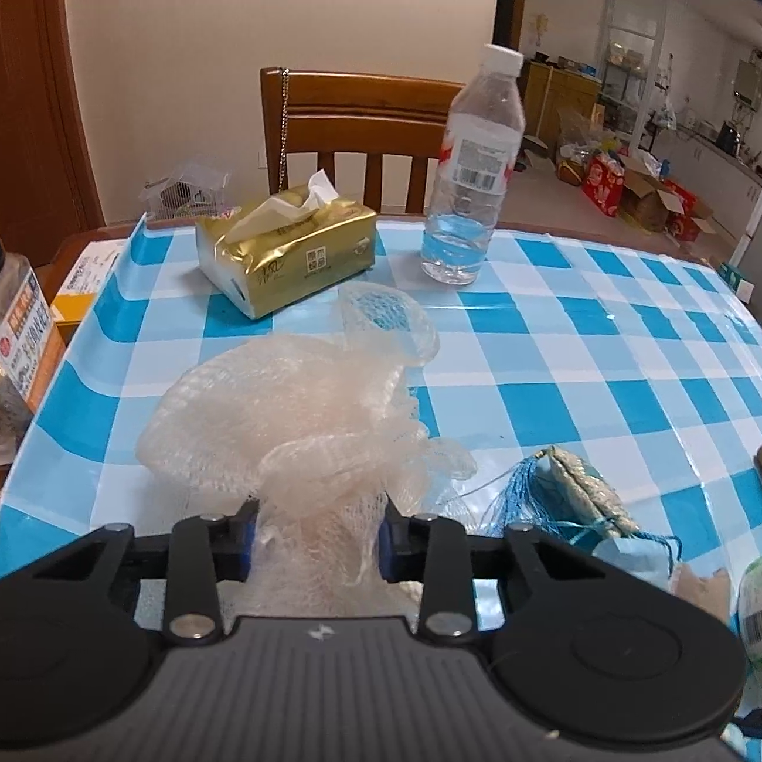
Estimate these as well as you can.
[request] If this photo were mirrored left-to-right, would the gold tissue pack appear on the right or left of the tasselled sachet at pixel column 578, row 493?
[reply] right
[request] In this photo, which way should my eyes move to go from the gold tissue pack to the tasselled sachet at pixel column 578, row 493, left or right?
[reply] right
